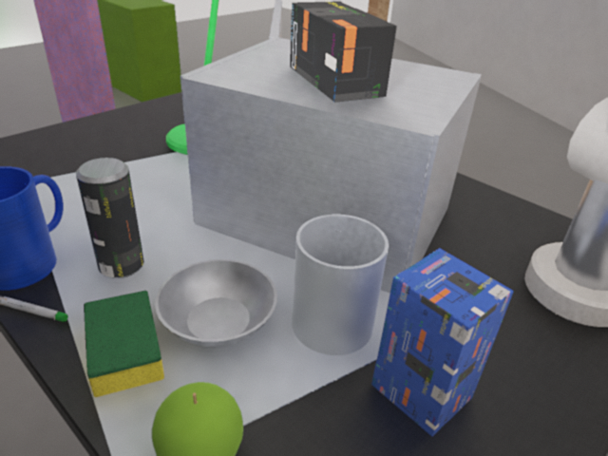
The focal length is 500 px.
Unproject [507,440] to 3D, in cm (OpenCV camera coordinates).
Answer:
(17.9, 18.6, 43.5)

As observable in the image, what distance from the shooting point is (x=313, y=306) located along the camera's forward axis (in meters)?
0.474

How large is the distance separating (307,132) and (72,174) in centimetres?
44.2

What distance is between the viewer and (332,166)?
533 mm

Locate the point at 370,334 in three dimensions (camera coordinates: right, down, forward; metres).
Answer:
(0.070, 0.112, 0.520)

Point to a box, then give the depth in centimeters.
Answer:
(341, 49), 49.5 centimeters

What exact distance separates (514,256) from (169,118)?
682 mm

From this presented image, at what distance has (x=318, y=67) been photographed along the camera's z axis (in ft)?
1.784

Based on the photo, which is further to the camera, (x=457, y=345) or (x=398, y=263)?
(x=398, y=263)

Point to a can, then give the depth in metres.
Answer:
[111, 217], 0.529 metres

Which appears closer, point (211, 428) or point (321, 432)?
point (211, 428)

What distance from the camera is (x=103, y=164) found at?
52.8 cm

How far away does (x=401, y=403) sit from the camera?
0.450 m

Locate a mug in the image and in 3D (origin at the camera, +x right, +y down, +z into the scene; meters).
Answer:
(26, 228), at (-0.299, 0.001, 0.533)

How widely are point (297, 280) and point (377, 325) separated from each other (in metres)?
0.118

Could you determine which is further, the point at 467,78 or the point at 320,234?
the point at 467,78

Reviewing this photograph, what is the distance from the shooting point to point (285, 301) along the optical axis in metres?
0.563

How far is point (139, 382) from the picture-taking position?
45.5cm

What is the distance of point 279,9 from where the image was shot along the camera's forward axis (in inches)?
35.66

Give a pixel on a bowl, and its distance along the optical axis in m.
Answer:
(216, 302), 0.550 m

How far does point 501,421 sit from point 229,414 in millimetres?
249
